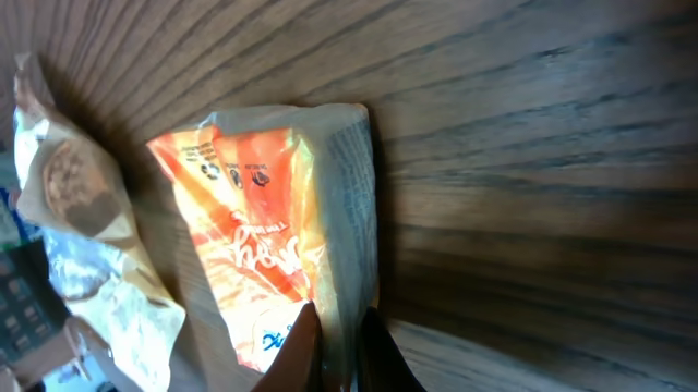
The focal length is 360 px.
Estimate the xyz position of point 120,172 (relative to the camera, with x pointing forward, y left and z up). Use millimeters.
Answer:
(181, 116, 11)

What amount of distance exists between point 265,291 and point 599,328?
77 mm

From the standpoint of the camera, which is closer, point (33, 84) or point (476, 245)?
point (476, 245)

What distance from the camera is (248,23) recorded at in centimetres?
9.2

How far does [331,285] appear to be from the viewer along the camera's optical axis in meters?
0.072

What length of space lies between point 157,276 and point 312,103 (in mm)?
186

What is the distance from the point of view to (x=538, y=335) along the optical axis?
0.074m

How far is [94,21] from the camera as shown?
0.481 ft

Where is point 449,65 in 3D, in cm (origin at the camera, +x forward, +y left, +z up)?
(6.5, -1.9, 2.4)

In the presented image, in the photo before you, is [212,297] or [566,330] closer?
[566,330]

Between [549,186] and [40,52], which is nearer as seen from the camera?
[549,186]

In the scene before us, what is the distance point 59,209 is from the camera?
143 millimetres

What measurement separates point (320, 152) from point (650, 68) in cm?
5.2

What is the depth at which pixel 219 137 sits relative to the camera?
83 millimetres

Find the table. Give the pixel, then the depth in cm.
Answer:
(545, 164), 6.1 cm

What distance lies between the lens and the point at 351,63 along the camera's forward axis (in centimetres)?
7.7

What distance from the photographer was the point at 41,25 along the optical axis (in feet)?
0.610
